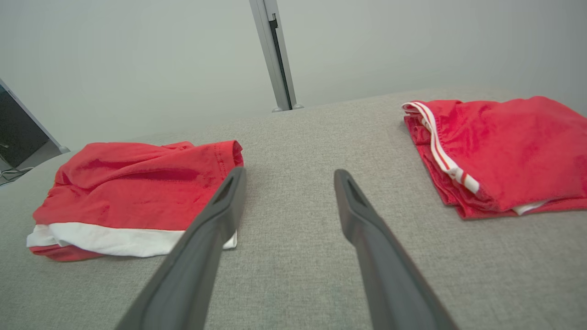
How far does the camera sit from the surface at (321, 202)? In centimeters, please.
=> 22.4 cm
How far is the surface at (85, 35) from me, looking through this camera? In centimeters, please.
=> 63.6 cm
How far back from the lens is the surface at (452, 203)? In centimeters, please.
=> 19.2 cm
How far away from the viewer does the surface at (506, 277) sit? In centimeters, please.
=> 14.8 cm
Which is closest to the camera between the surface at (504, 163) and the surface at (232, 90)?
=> the surface at (504, 163)
